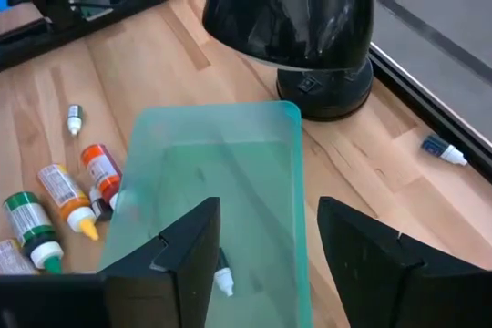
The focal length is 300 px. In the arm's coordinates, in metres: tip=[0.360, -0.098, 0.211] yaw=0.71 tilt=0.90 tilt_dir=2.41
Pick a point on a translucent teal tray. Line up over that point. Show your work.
Translucent teal tray: pixel (219, 150)
Spot straight below the gripper: (294, 293)
Error right in the image ≈ -0.083 m
Error up in the image ≈ 0.175 m
Image right, in the arm's axes = (cos(yaw), sin(yaw)) = (cos(0.71), sin(0.71)) = (0.758, 0.652)
Image up, in the arm's axes = (-sin(yaw), cos(yaw)) = (-0.652, 0.758)
Move = error right · image right + error up · image up = -0.083 · (0.758, 0.652) + 0.175 · (-0.652, 0.758) = (-0.177, 0.079) m
New position = tip + move = (0.360, -0.098) + (-0.177, 0.079) = (0.183, -0.019) m
Distance to move = √((-0.177)² + 0.079²) = 0.194 m
Lined up before moving (within 0.02 m)? 0.194 ≥ 0.02, so no
